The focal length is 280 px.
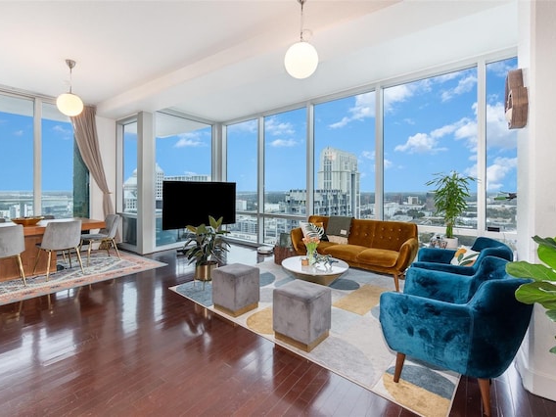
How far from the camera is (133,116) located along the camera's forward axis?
6036 mm

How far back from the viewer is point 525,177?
211 cm

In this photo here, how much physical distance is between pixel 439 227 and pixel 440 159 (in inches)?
42.3

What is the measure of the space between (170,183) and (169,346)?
3.60 meters

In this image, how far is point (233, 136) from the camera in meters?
7.34

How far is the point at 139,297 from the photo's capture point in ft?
11.5

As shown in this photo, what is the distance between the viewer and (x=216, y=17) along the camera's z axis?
3.03 metres

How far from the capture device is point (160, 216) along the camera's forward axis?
6296mm

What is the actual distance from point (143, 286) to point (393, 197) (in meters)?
4.24

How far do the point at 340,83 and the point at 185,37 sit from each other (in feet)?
8.87

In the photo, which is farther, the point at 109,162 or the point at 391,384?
the point at 109,162

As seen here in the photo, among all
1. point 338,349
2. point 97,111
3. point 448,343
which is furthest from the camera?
point 97,111

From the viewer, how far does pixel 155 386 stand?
75.3 inches

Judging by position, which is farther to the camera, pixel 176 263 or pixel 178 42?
pixel 176 263

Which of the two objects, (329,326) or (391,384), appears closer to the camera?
(391,384)

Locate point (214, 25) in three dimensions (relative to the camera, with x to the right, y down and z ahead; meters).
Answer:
(-0.73, -2.10, 3.20)

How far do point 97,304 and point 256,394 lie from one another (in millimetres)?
2436

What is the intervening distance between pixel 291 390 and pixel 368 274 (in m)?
2.93

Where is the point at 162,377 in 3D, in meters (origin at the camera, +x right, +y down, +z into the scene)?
(-0.84, 1.23, 2.00)

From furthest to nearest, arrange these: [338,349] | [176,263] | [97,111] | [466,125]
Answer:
[97,111]
[176,263]
[466,125]
[338,349]

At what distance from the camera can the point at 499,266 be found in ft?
6.64

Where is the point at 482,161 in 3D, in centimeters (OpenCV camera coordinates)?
(291, -68, 407)

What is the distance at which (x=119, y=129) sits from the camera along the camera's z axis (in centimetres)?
649
